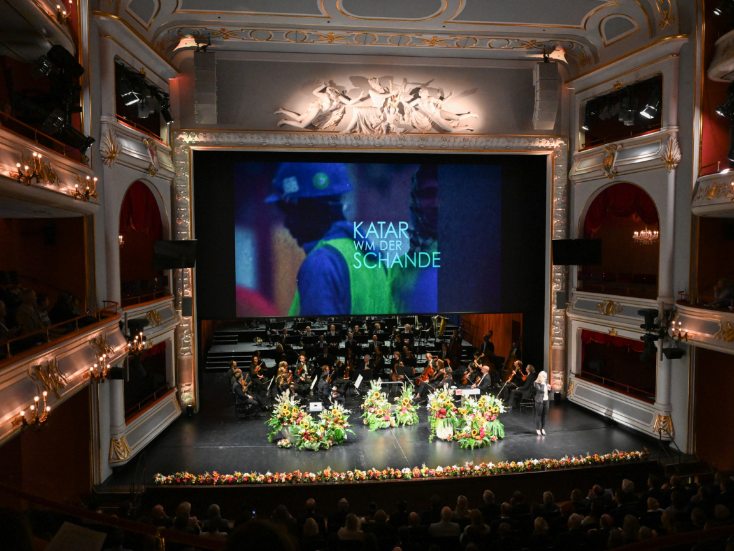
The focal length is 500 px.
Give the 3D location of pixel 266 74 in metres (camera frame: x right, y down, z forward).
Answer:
(-2.46, -4.90, 12.25)

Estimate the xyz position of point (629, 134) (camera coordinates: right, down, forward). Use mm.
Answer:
(6318, -3399, 11944)

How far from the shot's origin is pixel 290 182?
41.6 feet

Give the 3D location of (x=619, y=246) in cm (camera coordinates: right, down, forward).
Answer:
(705, -81, 1384)

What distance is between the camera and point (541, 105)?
12.4 metres

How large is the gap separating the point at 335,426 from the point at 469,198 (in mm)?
6862

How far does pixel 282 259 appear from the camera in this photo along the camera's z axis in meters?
12.7

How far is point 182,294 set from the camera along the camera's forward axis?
1202 centimetres

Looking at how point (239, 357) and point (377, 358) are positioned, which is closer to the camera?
point (377, 358)

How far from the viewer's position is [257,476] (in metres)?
8.43

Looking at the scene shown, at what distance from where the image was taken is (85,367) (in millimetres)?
7207

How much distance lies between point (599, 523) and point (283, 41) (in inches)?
442

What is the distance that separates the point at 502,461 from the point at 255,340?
10430 mm

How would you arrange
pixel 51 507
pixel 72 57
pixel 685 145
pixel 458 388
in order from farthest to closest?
pixel 458 388 > pixel 685 145 > pixel 72 57 > pixel 51 507

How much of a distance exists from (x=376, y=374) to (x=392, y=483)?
495 centimetres

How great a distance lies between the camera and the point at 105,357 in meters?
7.80

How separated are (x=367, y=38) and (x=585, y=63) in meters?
5.57

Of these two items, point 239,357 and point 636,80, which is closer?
point 636,80

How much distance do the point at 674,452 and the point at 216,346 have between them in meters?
13.4

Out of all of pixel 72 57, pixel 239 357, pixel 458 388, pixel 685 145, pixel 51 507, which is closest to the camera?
pixel 51 507

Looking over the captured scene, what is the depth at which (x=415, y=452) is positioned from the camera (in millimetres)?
9585

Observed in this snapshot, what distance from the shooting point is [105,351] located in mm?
7892
